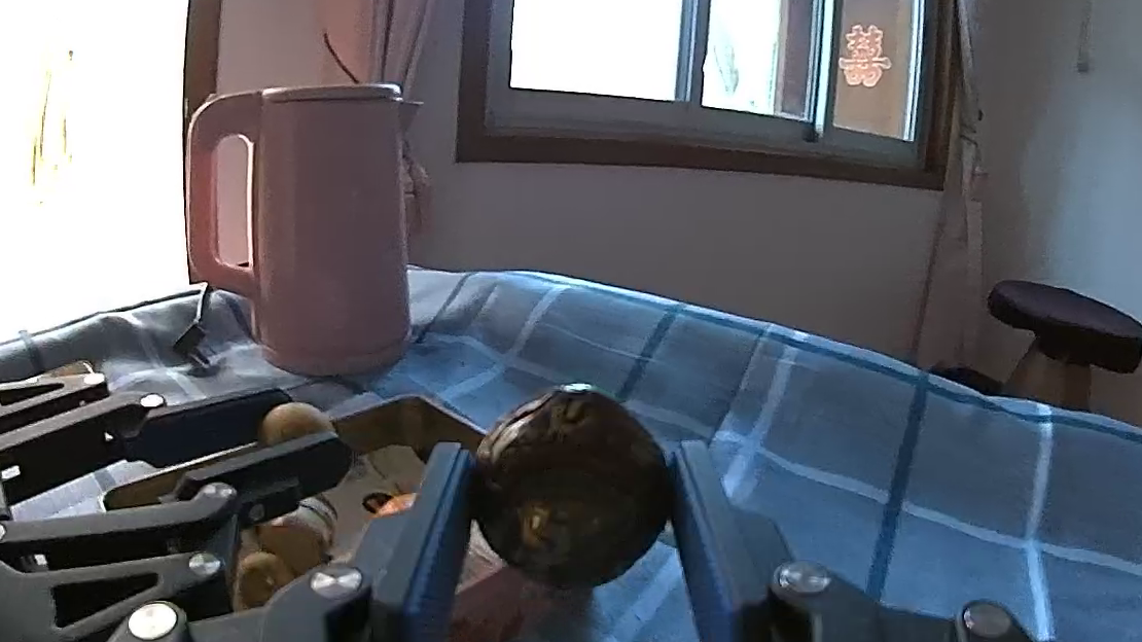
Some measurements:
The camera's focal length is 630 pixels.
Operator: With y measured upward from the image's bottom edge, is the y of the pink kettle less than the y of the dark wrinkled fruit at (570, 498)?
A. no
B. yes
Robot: A. no
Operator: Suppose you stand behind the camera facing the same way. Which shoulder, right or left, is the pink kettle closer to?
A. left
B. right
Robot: A. left
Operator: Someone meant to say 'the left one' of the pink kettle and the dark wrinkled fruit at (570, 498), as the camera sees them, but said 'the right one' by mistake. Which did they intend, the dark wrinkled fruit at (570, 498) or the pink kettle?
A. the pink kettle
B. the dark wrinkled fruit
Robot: A. the pink kettle
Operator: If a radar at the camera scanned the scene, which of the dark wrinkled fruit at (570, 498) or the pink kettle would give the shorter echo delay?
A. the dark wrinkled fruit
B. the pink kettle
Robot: A. the dark wrinkled fruit
